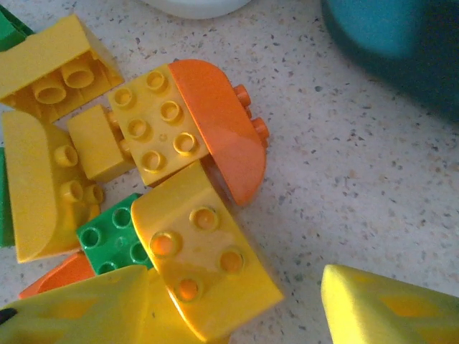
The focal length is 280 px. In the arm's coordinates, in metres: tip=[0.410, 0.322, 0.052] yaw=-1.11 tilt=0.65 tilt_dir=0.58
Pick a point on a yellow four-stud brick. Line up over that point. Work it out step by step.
Yellow four-stud brick: pixel (204, 251)
Spot straight below the gripper: (234, 279)
Offset right in the image ~ -0.009 m
Offset up in the image ~ 0.010 m
Image right, in the arm's axes = (cos(yaw), sin(yaw)) = (cos(-1.11), sin(-1.11)) = (0.445, -0.896)
Image up, in the arm's axes = (-sin(yaw), cos(yaw)) = (0.896, 0.445)
Move = offset right * image right + offset up * image up = -0.009 * (0.445, -0.896) + 0.010 * (0.896, 0.445) = (0.005, 0.013) m
Goal = tip + move = (0.410, 0.322) + (0.005, 0.013) = (0.415, 0.335) m
Distance to move = sqrt(0.005**2 + 0.013**2) = 0.014 m
Lined up to begin with (within 0.02 m)? 0.014 < 0.02, so yes
